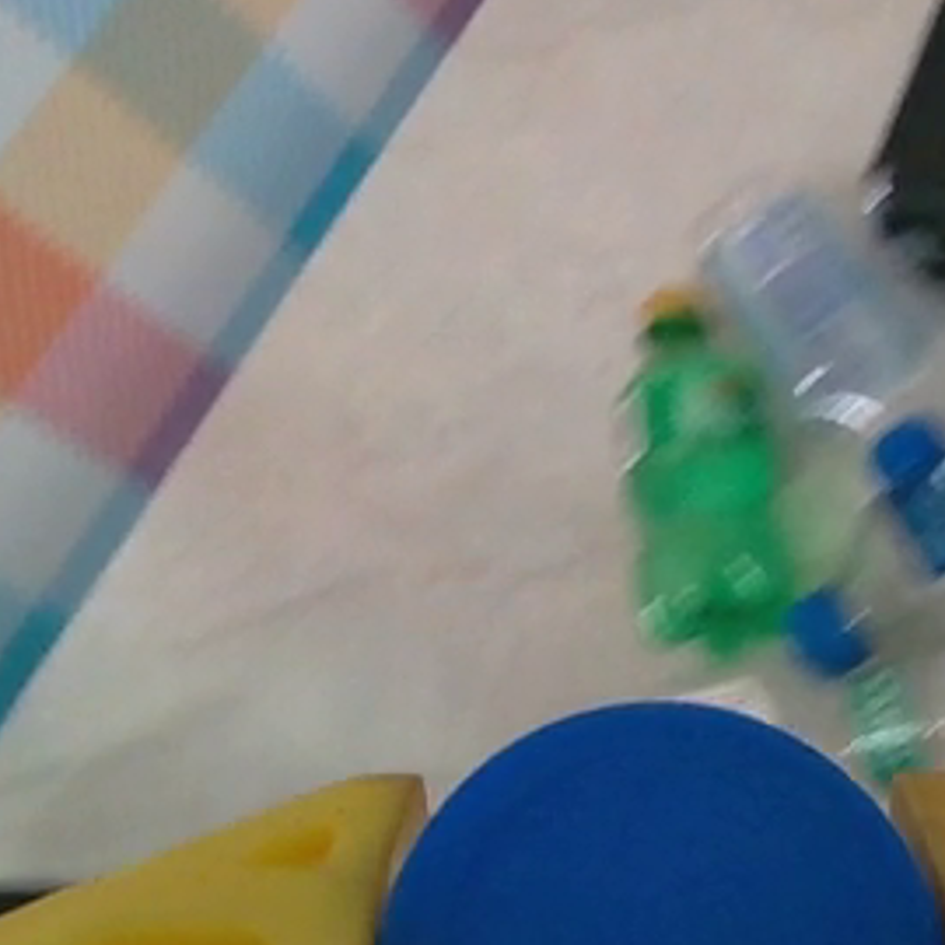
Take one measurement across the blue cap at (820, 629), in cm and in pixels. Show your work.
Actual span ≈ 3.0 cm
Endpoints: (802, 597), (845, 673)
Span in the image = sqrt((845 - 802)^2 + (673 - 597)^2) = 87 px
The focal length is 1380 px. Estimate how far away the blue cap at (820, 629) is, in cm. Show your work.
Distance = focal length * actual span / span in the image = 1380 * 3.0 / 87 = 47.6 cm
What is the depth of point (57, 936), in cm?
6.9
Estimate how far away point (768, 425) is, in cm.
55.2
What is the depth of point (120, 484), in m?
0.82
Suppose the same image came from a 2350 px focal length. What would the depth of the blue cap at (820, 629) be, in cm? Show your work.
Distance = focal length * actual span / span in the image = 2350 * 3.0 / 87 = 81.0 cm
